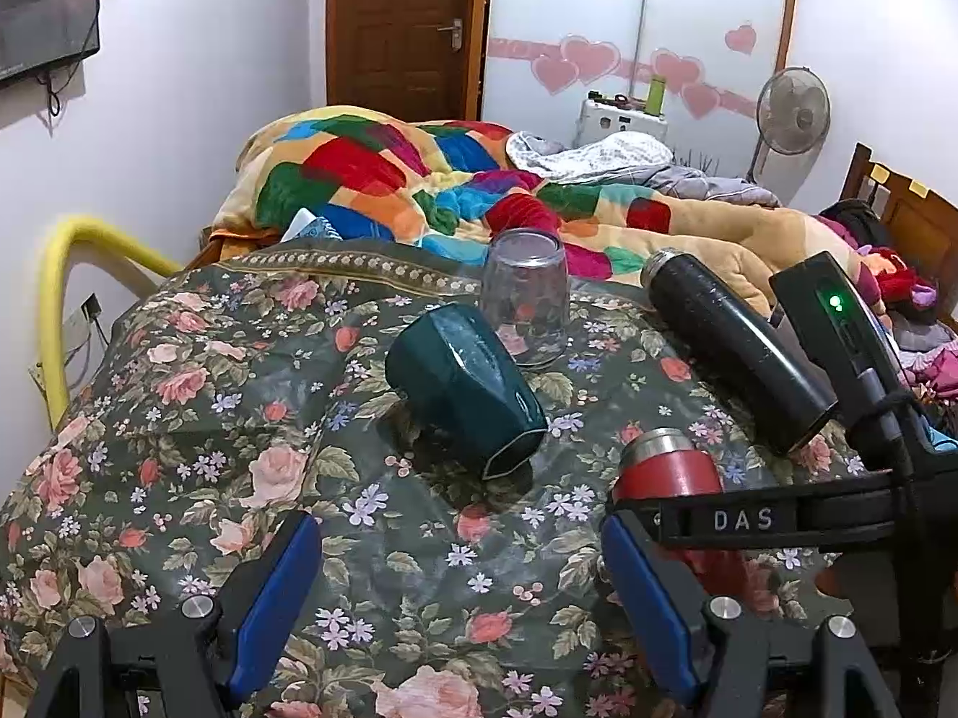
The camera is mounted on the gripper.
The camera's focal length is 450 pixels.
width of the teal hexagonal cup at <466, 388>? Tell me briefly.
=> Width-wise, the teal hexagonal cup at <466, 388> comes in at 66mm.
Tell which is farther away: the colourful quilt at <390, 168> or the red cup at <668, 467>. Use a full sentence.
=> From the camera's viewpoint, the farther of the colourful quilt at <390, 168> and the red cup at <668, 467> is the colourful quilt.
What is the depth value of the black flask at <736, 352>? Tell me briefly.
=> The black flask at <736, 352> sits 287mm from the camera.
If you stretched a string from the floral cloth at <209, 442> straight to the teal hexagonal cup at <466, 388>, how long would it be? Use a full sentence.
=> The Euclidean distance from the floral cloth at <209, 442> to the teal hexagonal cup at <466, 388> measures 209mm.
what is distance of the floral cloth at <209, 442> to the camera
Use a full sentence.
=> The picture puts the floral cloth at <209, 442> at a depth of 299mm.
